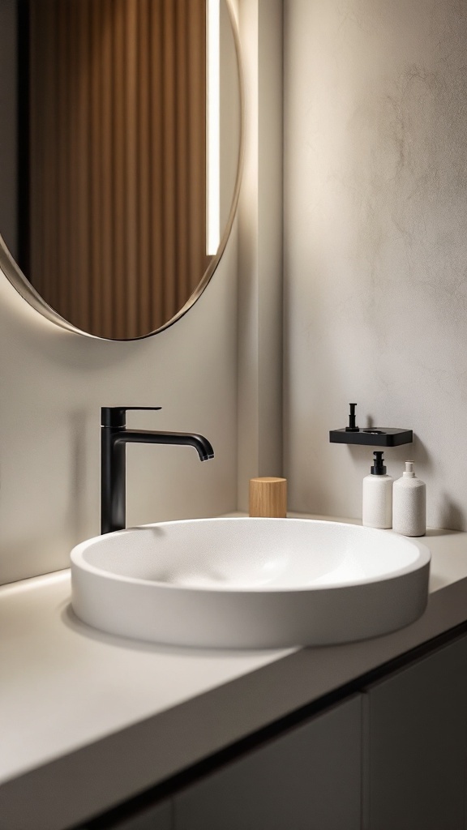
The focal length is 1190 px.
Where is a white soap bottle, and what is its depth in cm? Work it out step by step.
Position in the image: (377, 495)
Edge pixels: (377, 527), (378, 450)
Size in the image = sqrt((378 - 377)^2 + (527 - 450)^2) = 77 px
Actual size: about 11.7 cm
Distance = focal length * actual size / size in the image = 1190 * 11.7 / 77 = 180.8 cm
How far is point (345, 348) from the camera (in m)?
1.898
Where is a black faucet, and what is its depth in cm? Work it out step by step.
Position in the image: (119, 458)
Edge pixels: (100, 531), (159, 407)
Size in the image = sqrt((159 - 100)^2 + (531 - 407)^2) = 137 px
Actual size: about 18.7 cm
Distance = focal length * actual size / size in the image = 1190 * 18.7 / 137 = 162.4 cm
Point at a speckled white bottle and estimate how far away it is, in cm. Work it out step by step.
Position in the image: (409, 504)
Edge pixels: (408, 461), (409, 535)
Size in the image = sqrt((409 - 408)^2 + (535 - 461)^2) = 74 px
Actual size: about 10.9 cm
Distance = focal length * actual size / size in the image = 1190 * 10.9 / 74 = 175.3 cm
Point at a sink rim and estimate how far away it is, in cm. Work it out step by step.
Position in the image: (254, 588)
Edge pixels: (70, 556), (429, 558)
Size in the image = sqrt((429 - 70)^2 + (558 - 556)^2) = 359 px
Actual size: about 41.5 cm
Distance = focal length * actual size / size in the image = 1190 * 41.5 / 359 = 137.6 cm
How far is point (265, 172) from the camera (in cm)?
193.4
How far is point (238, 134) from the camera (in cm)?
188.6
